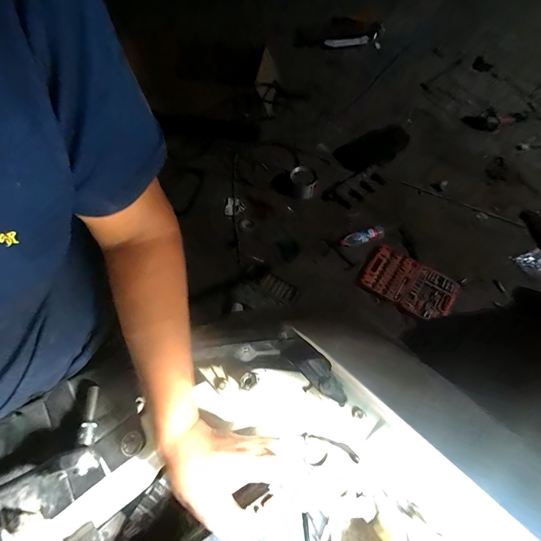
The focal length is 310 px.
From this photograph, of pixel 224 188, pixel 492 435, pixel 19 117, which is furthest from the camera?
pixel 224 188

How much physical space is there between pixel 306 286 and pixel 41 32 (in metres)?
1.321

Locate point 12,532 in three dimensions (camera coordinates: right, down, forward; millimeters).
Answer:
(-297, 302, 362)

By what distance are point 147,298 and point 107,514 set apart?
0.301 m

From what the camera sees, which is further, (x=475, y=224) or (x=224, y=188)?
(x=224, y=188)

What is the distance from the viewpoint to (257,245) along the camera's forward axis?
1589mm

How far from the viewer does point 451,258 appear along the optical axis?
146.4cm

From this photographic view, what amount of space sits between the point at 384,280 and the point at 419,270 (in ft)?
0.506

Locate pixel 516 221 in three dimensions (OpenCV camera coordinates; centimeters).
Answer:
(109.7, -21.8, 140.4)

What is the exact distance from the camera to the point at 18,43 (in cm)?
16.7

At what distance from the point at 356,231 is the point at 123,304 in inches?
52.83

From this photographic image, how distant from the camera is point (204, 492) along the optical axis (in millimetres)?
313

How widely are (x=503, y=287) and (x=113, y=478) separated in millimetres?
1565

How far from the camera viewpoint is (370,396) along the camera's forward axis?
34.3 cm

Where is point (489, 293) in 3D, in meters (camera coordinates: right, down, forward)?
(0.969, 0.102, 1.390)

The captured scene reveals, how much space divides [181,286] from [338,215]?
1.376 metres

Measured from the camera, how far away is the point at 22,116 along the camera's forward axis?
0.187 meters

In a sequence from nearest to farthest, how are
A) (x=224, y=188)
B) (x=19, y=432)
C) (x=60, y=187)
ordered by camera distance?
(x=60, y=187) → (x=19, y=432) → (x=224, y=188)

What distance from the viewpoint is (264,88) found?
58.85 inches

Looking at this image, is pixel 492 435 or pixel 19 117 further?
pixel 492 435

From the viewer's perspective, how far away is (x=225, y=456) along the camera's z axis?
1.081 ft

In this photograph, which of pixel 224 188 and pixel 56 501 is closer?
pixel 56 501

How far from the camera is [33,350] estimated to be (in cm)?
35.2
